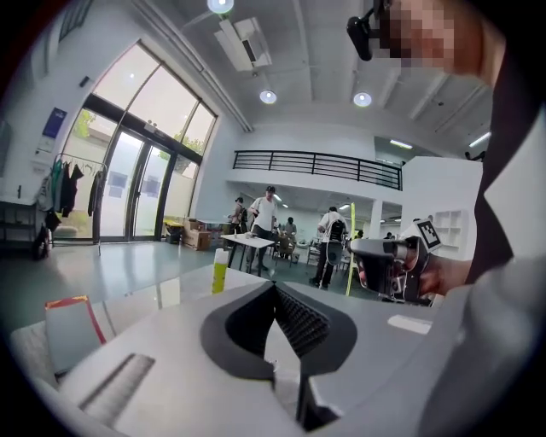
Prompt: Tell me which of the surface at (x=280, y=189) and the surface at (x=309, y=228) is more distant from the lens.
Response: the surface at (x=309, y=228)

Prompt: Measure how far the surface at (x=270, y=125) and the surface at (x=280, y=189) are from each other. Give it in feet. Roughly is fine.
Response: approximately 9 ft

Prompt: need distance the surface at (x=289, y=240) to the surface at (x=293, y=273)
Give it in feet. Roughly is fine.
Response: approximately 3 ft

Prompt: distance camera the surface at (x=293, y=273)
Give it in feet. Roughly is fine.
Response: approximately 10 ft

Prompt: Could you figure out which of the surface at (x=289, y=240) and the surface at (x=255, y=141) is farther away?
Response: the surface at (x=255, y=141)

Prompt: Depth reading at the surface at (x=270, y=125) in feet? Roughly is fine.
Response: approximately 15 ft

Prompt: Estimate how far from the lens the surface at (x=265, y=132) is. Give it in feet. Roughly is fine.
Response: approximately 15 ft

